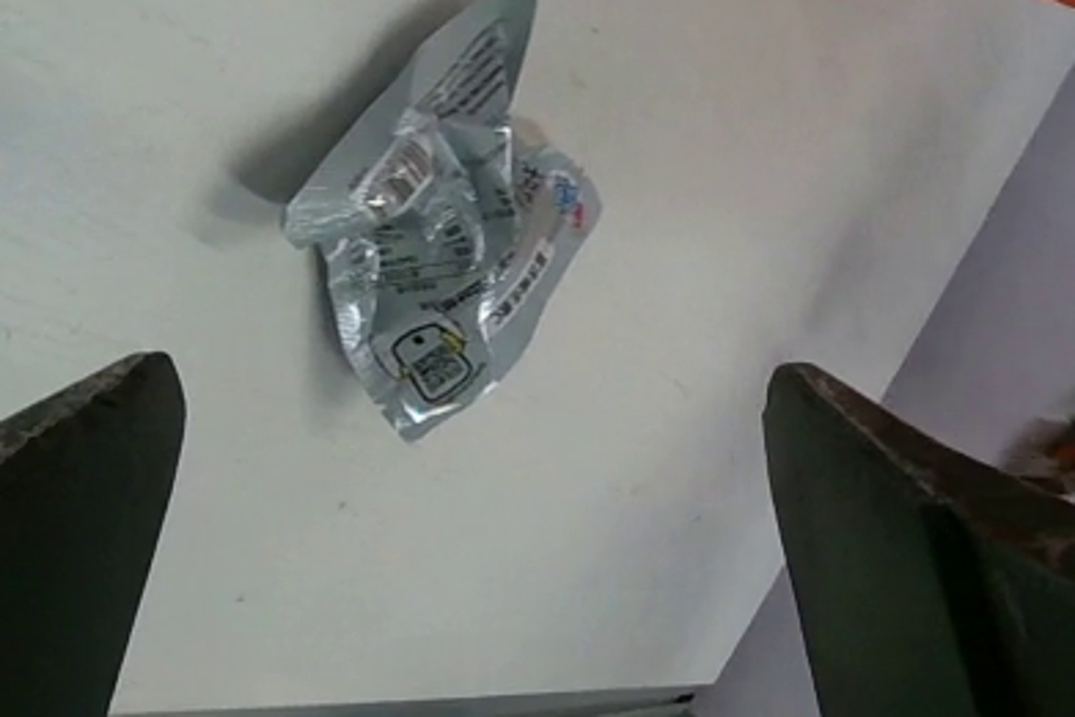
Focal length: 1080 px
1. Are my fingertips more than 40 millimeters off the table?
Yes
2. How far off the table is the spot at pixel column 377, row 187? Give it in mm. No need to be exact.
20
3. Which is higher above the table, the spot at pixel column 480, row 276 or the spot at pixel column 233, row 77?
spot at pixel column 480, row 276
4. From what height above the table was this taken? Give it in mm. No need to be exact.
170
